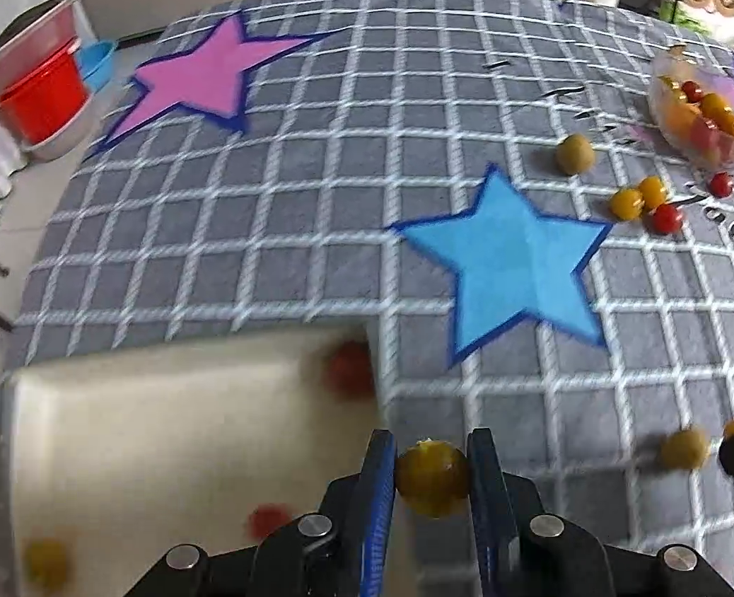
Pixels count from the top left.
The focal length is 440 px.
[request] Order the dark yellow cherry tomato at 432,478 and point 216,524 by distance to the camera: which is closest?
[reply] The dark yellow cherry tomato at 432,478
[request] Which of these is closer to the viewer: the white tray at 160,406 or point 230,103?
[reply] The white tray at 160,406
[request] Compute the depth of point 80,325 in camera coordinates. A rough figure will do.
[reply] About 24 centimetres
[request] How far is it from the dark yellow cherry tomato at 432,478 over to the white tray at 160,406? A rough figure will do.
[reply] About 16 centimetres
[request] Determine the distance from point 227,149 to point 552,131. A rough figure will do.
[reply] About 23 centimetres
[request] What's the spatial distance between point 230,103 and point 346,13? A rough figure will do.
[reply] About 17 centimetres
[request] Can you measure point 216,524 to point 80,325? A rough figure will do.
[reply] About 15 centimetres
